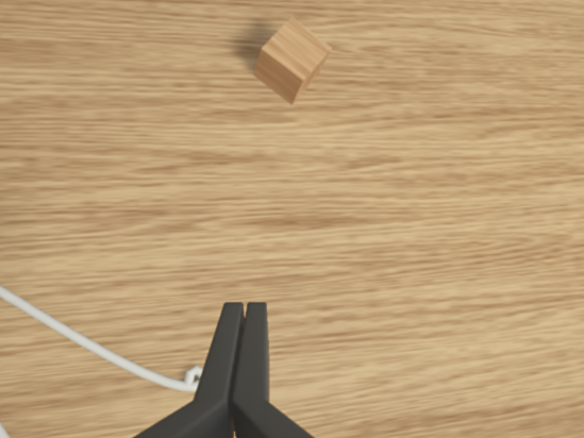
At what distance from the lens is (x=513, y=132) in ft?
1.347

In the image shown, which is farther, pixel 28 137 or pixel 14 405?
pixel 28 137

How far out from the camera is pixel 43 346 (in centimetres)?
30.9

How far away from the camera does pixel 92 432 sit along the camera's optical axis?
0.993 ft

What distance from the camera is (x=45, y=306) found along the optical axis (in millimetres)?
314

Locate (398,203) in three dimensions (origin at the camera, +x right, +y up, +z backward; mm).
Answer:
(68, 10, -375)

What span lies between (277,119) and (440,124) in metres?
0.114

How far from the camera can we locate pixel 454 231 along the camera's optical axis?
378mm

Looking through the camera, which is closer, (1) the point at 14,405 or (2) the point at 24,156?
(1) the point at 14,405

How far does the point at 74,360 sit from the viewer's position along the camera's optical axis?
310 mm

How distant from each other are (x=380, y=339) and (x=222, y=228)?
0.369 feet

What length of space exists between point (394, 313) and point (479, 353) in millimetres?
59

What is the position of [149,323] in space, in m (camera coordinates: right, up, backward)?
(-0.076, -0.056, -0.323)

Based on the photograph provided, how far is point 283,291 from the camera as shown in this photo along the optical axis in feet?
1.125

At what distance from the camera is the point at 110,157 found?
13.52 inches

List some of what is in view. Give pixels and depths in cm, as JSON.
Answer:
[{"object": "cube", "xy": [292, 61], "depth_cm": 35.1}]

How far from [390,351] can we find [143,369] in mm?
138
